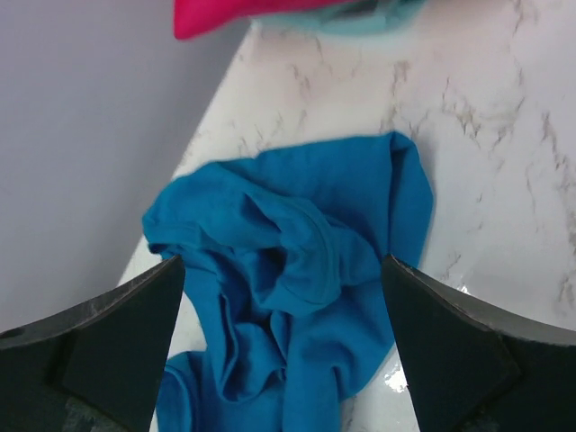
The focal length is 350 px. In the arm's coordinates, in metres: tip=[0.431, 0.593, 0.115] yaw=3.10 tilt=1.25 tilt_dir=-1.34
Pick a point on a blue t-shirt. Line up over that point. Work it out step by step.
Blue t-shirt: at (297, 244)
Going straight down, the gripper lands at: (375, 282)
Offset right in the image ≈ -0.030 m
Offset up in the image ≈ 0.022 m
Image right, in the arm's axes = (cos(yaw), sin(yaw)) = (cos(3.10), sin(3.10)) = (-0.999, 0.042)
Image up, in the arm's axes = (-sin(yaw), cos(yaw)) = (-0.042, -0.999)
Move = offset right · image right + offset up · image up = -0.030 · (-0.999, 0.042) + 0.022 · (-0.042, -0.999) = (0.029, -0.023) m
Target = tip + move = (0.431, 0.593) + (0.029, -0.023) = (0.460, 0.570) m
Length of the move = √(0.029² + (-0.023)²) = 0.037 m
Lined up before the move (within 0.02 m)? 0.037 ≥ 0.02, so no
